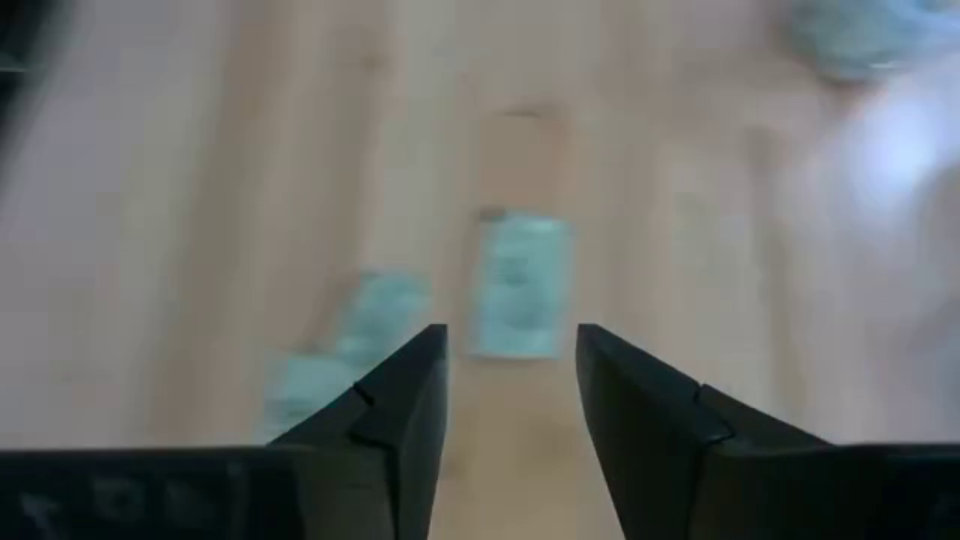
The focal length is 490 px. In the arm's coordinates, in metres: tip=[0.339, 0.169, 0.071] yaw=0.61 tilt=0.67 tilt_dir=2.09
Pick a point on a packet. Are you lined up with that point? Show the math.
Packet: at (521, 285)
Spot straight below the gripper: (488, 380)
Error right in the picture ~ 0.014 m
Error up in the picture ~ 0.037 m
Picture right, in the arm's axes = (cos(yaw), sin(yaw)) = (cos(0.61), sin(0.61)) = (0.820, 0.573)
Picture up, in the arm's axes = (-sin(yaw), cos(yaw)) = (-0.573, 0.820)
Move = error right * picture right + error up * picture up = 0.014 * (0.820, 0.573) + 0.037 * (-0.573, 0.820) = (-0.010, 0.038) m
New position = tip + move = (0.339, 0.169) + (-0.010, 0.038) = (0.329, 0.207) m
Distance to move = sqrt((-0.010)**2 + 0.038**2) = 0.039 m
Lined up (within 0.02 m)? 0.039 >= 0.02, so no
